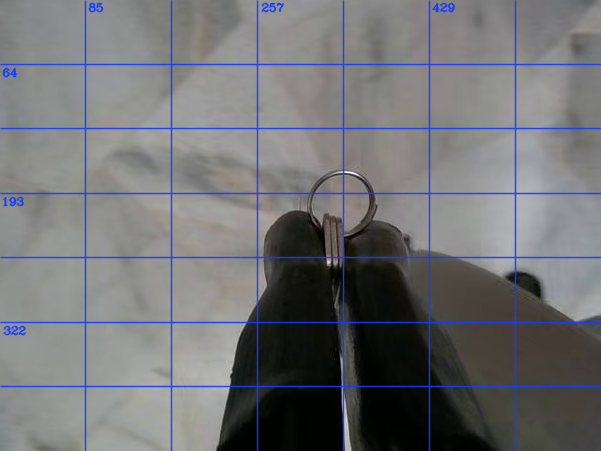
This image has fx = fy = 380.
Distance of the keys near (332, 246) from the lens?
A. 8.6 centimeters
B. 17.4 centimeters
A
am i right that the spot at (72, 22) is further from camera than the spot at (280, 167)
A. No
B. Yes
B
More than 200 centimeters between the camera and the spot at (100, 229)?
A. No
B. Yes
A
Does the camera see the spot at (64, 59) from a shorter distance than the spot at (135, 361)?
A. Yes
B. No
B
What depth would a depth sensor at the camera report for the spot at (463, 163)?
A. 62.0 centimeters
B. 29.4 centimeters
A
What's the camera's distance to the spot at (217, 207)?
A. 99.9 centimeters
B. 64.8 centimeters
B
